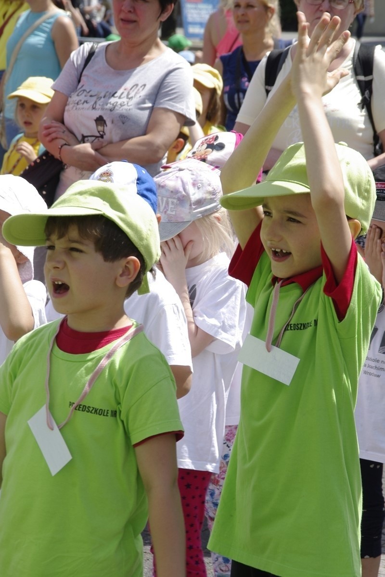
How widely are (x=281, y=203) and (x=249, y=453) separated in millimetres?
746

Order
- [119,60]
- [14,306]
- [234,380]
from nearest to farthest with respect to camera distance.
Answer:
[14,306] < [234,380] < [119,60]

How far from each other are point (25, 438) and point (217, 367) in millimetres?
2379

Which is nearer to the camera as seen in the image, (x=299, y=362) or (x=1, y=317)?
(x=299, y=362)

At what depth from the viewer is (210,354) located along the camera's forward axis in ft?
21.9

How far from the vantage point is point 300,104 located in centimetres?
460

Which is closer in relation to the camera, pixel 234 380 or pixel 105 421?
pixel 105 421

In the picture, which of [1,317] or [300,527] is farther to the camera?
[1,317]

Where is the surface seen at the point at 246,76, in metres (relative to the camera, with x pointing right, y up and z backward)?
(0.36, 1.42, -11.22)

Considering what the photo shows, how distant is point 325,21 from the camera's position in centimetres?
465

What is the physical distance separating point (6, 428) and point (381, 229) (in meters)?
2.35

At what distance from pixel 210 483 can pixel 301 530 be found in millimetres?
2523

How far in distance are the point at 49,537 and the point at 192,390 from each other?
2.44m

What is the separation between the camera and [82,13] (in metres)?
30.8

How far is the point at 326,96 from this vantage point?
7930mm

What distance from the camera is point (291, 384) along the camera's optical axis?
4781 millimetres

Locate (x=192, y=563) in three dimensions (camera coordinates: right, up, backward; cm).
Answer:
(0, -103, -627)

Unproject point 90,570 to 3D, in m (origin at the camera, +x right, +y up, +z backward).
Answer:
(-0.25, -0.70, -4.17)

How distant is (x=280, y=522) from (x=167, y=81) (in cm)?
428

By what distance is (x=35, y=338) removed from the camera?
15.5 ft

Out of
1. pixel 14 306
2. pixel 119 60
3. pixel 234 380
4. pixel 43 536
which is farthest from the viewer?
pixel 119 60

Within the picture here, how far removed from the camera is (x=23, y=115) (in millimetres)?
11828

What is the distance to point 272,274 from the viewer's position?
534cm
